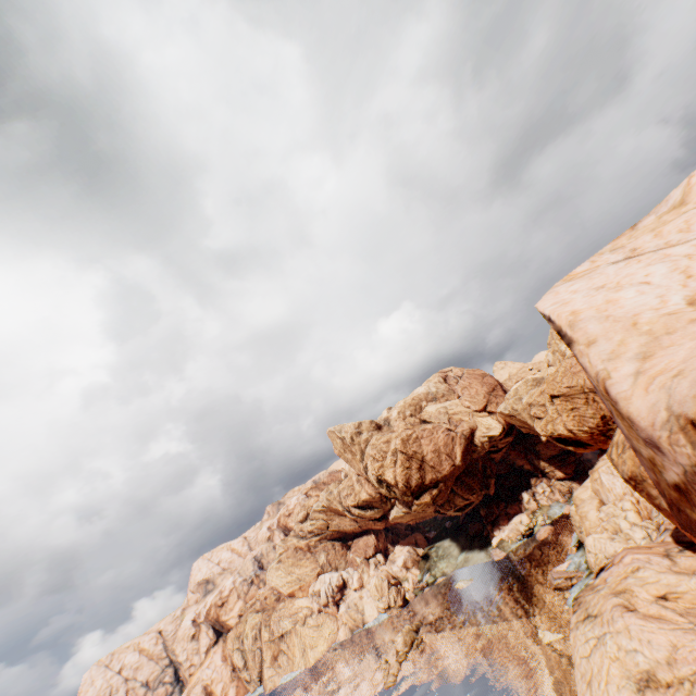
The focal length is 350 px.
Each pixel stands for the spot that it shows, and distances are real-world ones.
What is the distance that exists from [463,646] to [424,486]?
2687 centimetres

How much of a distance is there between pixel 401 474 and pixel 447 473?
985cm

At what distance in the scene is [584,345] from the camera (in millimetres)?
8141

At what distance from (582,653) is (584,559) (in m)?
48.8

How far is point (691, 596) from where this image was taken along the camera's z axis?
15.1 meters

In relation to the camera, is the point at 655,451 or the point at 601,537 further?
the point at 601,537

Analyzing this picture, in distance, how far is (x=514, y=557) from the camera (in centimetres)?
7231

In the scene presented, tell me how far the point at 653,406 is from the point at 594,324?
8.34 feet

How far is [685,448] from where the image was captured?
18.1 ft

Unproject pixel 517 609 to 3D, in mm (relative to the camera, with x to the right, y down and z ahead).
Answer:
(26301, 40678, 54125)

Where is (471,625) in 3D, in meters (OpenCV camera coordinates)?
(20.44, 46.01, 57.62)

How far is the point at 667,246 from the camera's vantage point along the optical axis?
9.75 m

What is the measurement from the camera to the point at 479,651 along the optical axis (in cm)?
4991

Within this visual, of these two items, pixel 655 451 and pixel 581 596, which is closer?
pixel 655 451

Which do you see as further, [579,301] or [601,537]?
[601,537]

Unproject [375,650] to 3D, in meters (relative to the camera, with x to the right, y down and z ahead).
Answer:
(5.62, 61.41, 70.56)

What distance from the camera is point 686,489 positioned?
6152 millimetres

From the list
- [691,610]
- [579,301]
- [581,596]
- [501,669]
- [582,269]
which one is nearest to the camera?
[579,301]

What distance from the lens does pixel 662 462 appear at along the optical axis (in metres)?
6.29

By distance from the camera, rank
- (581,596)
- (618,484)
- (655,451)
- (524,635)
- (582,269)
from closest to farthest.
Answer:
1. (655,451)
2. (582,269)
3. (581,596)
4. (524,635)
5. (618,484)

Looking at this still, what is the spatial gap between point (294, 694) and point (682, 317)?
102836 mm

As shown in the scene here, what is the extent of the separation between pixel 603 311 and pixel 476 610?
2858 inches

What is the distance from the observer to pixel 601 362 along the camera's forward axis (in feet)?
24.9
